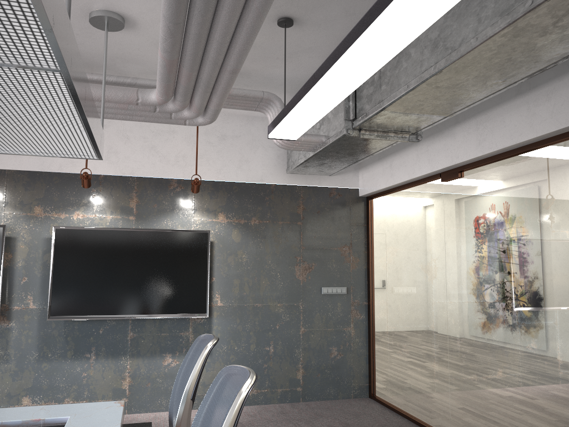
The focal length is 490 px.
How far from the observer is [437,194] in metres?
4.74

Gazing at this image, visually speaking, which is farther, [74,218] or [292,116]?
[74,218]

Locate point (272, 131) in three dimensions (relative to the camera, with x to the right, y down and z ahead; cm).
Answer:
(-8, -56, 338)

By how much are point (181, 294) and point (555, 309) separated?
141 inches

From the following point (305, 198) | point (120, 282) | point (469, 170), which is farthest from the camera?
point (305, 198)

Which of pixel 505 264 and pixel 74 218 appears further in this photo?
pixel 74 218

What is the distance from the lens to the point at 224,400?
5.48ft

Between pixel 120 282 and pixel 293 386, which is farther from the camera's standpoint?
pixel 293 386

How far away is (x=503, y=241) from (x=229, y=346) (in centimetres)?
316

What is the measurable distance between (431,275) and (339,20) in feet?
8.32

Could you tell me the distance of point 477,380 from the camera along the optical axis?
13.4ft

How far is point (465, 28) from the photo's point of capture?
8.67ft

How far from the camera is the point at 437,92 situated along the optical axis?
10.5 ft

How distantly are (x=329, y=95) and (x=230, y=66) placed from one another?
83 cm

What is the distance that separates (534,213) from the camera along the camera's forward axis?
3.54m

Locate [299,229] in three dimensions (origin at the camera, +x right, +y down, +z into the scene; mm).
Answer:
(184, 197, 5920)

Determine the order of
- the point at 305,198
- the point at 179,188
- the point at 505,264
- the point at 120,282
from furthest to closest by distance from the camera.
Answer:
the point at 305,198 > the point at 179,188 > the point at 120,282 > the point at 505,264

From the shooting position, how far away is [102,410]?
2720 mm

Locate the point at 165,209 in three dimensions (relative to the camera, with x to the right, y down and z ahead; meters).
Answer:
(-1.33, -0.05, 5.52)

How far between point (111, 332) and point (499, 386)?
3.77m

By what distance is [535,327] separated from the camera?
3485mm

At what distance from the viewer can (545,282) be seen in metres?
3.42

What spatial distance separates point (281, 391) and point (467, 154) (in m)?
3.34
